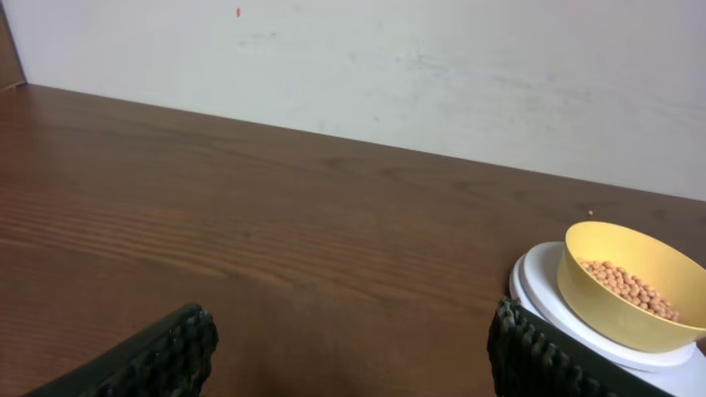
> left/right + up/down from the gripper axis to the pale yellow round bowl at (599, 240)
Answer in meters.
Right 0.234 m, down 0.113 m
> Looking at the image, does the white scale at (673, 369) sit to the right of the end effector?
Yes
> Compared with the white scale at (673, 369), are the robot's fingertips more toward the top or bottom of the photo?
Top
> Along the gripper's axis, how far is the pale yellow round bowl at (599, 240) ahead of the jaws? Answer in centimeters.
About 21.8 cm
